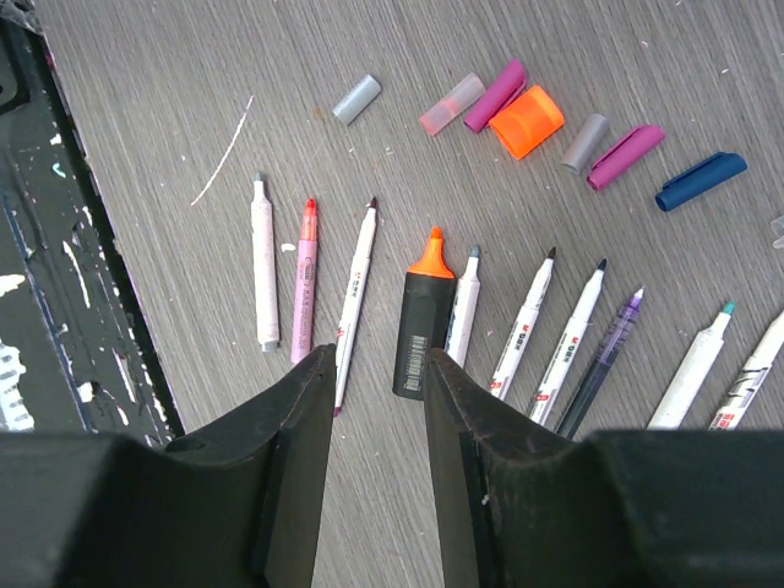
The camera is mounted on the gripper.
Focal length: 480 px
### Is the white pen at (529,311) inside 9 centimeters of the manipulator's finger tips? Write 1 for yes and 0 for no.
0

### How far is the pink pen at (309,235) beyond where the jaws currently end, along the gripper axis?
approximately 13.3 centimeters

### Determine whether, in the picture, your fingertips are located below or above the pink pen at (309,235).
below

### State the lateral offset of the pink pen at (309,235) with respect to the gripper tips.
4.4 centimeters left

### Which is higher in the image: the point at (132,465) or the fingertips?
the fingertips

